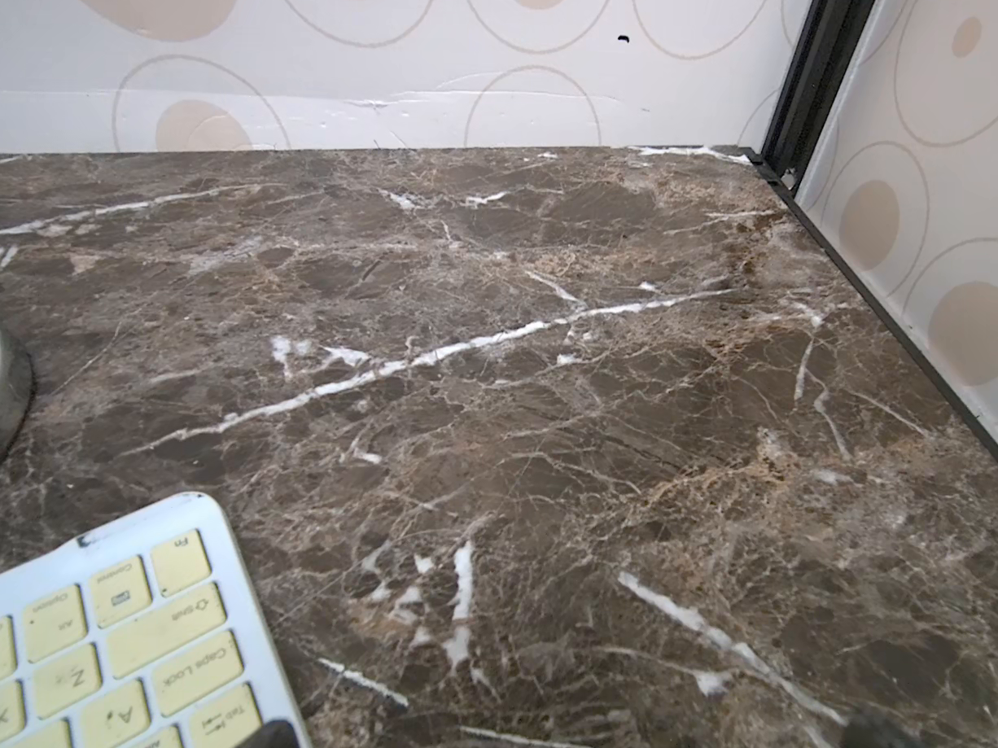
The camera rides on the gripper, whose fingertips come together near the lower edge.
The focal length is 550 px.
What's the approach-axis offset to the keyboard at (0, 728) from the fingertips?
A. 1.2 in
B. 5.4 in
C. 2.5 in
A

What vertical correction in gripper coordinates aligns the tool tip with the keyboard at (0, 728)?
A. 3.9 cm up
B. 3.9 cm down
B

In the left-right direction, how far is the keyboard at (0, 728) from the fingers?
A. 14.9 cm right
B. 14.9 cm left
B

